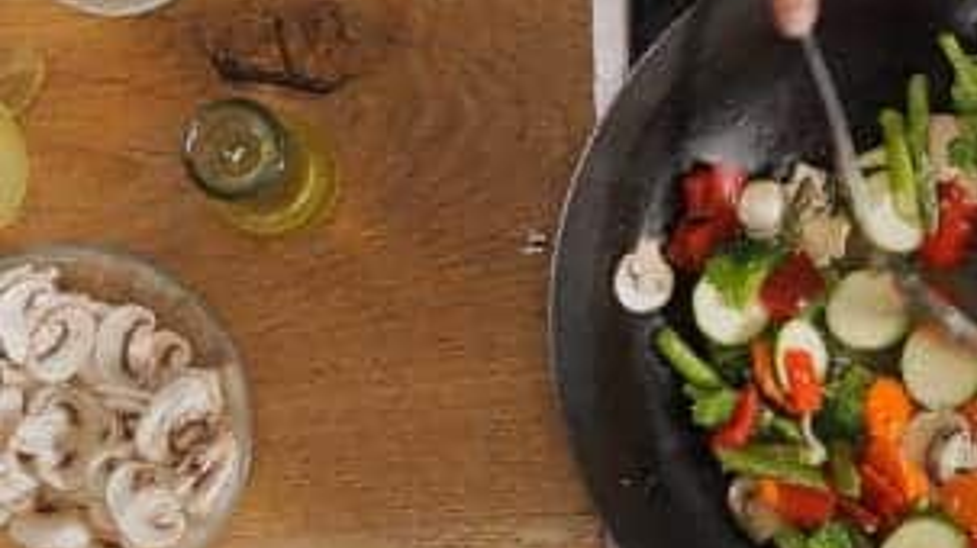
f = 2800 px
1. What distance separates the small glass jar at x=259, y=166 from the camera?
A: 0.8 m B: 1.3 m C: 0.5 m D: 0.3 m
B
